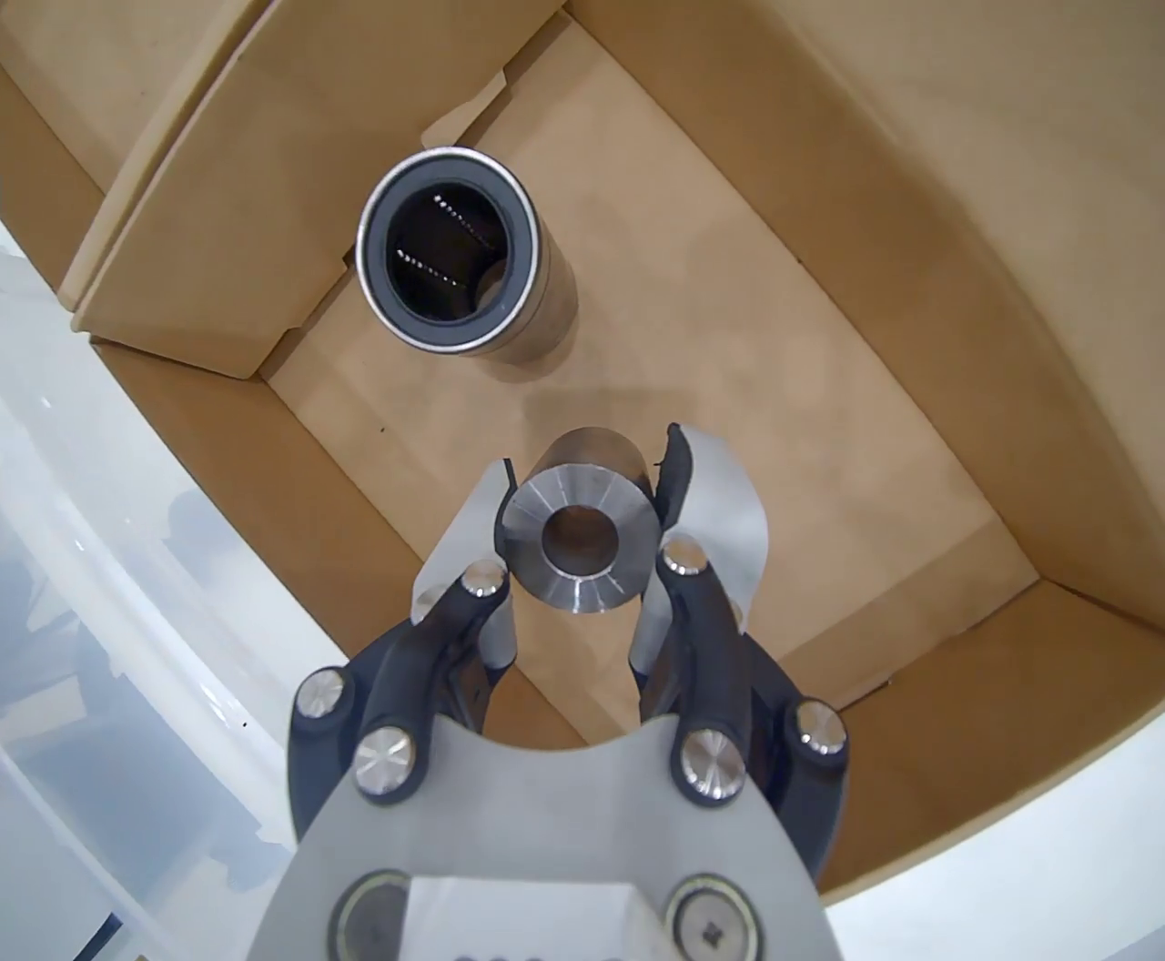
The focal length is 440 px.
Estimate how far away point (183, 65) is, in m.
0.18
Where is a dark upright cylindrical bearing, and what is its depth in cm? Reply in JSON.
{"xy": [450, 252], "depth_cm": 13.2}
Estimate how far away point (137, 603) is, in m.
0.26
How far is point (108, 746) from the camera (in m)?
0.30
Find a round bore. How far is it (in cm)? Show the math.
Pixel: (578, 544)
Edge pixels: (543, 531), (617, 551)
Apparent span = sqrt((617 - 543)^2 + (551 - 531)^2) = 77 px
Physical span ≈ 1.8 cm
Depth = focal length * physical span / apparent span = 440 * 1.8 / 77 = 10.3 cm
